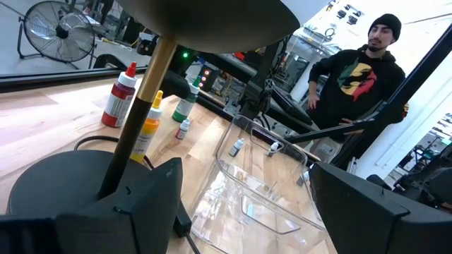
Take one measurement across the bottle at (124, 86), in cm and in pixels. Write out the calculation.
Real size ~ 12.3 cm
Edge pixels: (110, 126), (133, 62)
Size in pixels = sqrt((133 - 110)**2 + (126 - 62)**2) = 68 px
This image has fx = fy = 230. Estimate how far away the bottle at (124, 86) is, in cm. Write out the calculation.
Distance from the camera = focal length * real size / size in pixels = 230 * 12.3 / 68 = 41.6 cm
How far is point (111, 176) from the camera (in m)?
0.221
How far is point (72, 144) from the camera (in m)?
0.332
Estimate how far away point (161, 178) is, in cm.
8.0
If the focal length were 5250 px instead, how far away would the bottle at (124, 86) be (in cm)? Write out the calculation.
Distance from the camera = focal length * real size / size in pixels = 5250 * 12.3 / 68 = 949.6 cm
